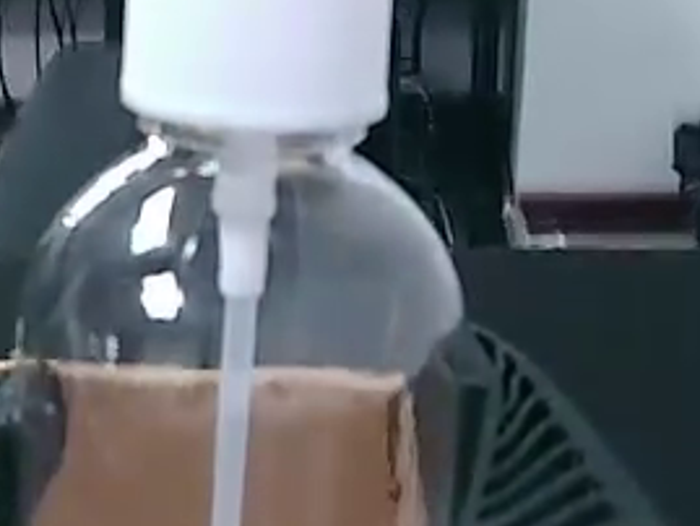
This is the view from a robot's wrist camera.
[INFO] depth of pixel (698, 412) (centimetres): 25.3
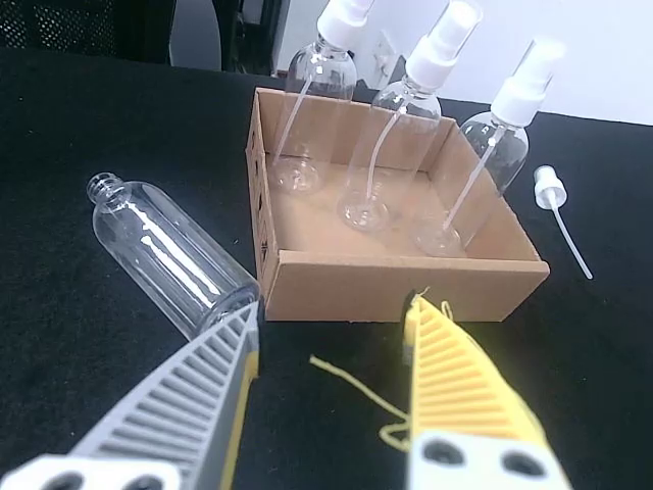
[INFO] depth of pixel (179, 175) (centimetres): 31.4
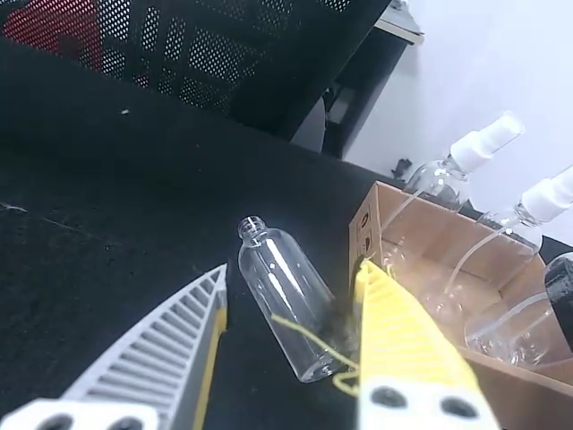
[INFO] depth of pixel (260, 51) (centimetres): 42.5
